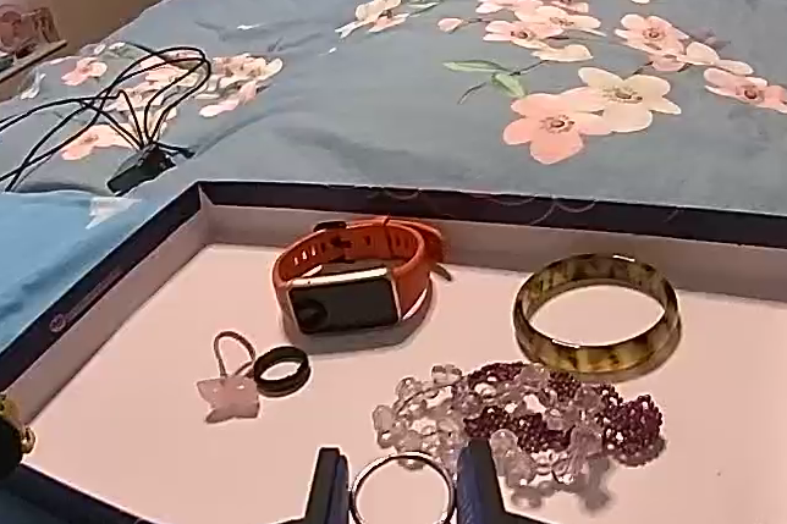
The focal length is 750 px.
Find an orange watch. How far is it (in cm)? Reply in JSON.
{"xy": [403, 237], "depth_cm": 32.7}
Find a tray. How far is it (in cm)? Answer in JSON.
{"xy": [104, 375], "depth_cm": 30.9}
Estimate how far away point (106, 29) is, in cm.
246.5
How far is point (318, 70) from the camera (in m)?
0.712
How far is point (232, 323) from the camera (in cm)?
32.2
